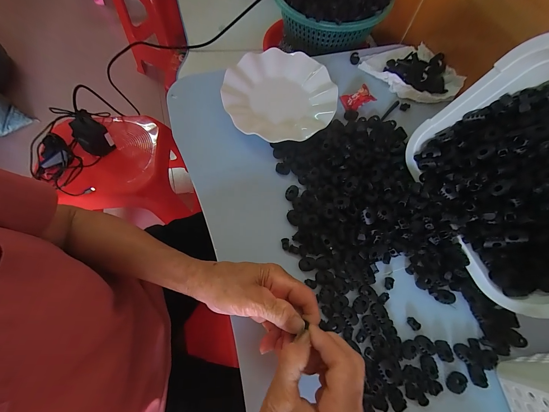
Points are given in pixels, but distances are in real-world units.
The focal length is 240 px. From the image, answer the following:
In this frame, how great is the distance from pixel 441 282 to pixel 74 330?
0.403m

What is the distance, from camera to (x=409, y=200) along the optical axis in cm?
31.2

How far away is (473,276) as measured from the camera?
29.1 cm

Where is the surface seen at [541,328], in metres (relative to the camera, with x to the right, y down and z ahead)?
(0.308, 0.141, 0.277)

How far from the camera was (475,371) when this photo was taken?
266mm

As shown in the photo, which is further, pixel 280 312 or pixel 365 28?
pixel 365 28

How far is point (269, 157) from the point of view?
36.8cm

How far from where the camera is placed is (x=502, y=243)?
281mm

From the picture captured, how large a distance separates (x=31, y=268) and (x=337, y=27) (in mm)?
534

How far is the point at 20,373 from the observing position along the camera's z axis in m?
0.170

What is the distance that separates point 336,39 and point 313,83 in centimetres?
12.6

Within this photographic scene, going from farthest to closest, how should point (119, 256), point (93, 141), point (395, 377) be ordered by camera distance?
point (93, 141)
point (119, 256)
point (395, 377)

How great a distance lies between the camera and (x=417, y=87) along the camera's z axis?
16.33 inches

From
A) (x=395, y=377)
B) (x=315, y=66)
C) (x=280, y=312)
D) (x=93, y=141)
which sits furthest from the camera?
(x=93, y=141)

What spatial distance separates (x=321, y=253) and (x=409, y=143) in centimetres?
20.0

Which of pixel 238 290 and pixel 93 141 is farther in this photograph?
pixel 93 141

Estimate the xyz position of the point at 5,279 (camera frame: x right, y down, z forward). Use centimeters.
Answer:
(-20.4, 5.5, 18.2)

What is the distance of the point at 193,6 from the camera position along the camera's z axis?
3.324 feet

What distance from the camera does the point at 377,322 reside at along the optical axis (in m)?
0.282

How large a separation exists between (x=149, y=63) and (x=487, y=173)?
1731 millimetres

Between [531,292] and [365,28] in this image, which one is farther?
[365,28]

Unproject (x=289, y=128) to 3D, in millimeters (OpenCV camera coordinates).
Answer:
(23, -124, 384)

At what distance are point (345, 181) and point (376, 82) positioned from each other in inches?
8.94
